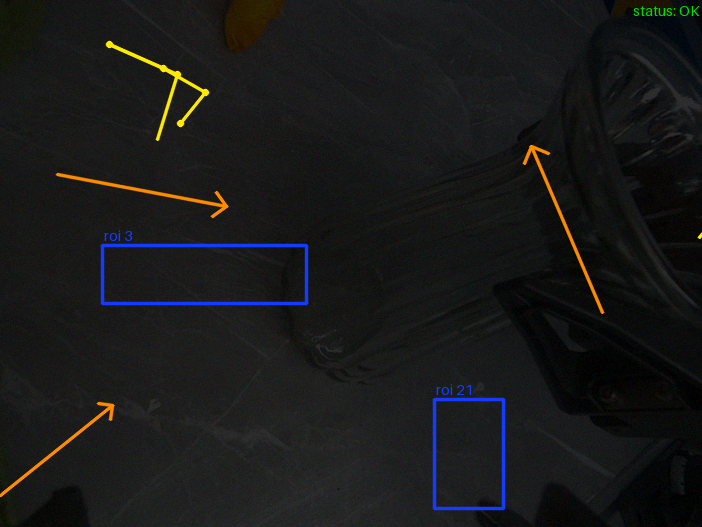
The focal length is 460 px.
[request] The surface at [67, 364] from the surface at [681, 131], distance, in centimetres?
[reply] 29.7 centimetres.
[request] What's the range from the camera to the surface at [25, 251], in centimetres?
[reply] 22.9 centimetres.
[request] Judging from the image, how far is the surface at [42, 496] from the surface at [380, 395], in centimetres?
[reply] 20.4 centimetres.
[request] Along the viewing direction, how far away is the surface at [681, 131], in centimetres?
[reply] 19.3 centimetres.
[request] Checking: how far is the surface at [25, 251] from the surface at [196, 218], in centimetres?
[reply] 9.3 centimetres.
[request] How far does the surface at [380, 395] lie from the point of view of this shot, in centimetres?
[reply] 32.9 centimetres.
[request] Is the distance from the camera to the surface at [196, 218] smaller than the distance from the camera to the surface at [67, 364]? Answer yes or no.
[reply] No.
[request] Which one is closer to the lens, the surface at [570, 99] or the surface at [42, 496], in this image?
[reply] The surface at [570, 99].
